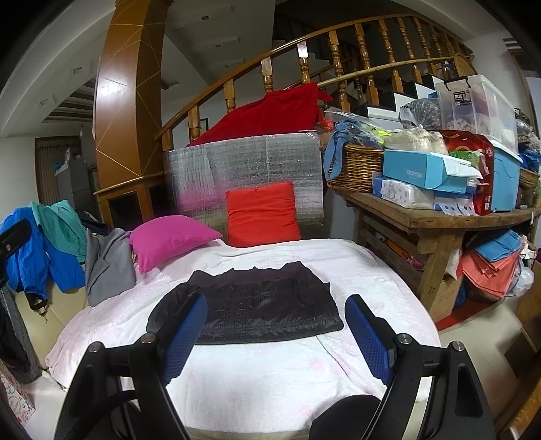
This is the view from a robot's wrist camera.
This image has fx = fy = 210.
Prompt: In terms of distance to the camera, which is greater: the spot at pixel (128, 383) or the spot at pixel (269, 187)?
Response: Looks like the spot at pixel (269, 187).

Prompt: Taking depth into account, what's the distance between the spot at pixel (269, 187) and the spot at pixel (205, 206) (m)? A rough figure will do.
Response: It's about 0.4 m.

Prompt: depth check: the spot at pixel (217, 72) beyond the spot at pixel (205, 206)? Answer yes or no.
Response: yes

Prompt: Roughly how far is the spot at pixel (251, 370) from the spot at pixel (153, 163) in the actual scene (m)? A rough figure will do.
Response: My estimate is 1.3 m.

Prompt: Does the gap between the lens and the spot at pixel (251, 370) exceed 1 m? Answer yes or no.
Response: no

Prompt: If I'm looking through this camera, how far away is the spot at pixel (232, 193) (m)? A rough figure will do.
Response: The spot at pixel (232, 193) sits about 1.3 m away.

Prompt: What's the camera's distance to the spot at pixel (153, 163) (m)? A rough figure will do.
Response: The spot at pixel (153, 163) sits about 1.2 m away.

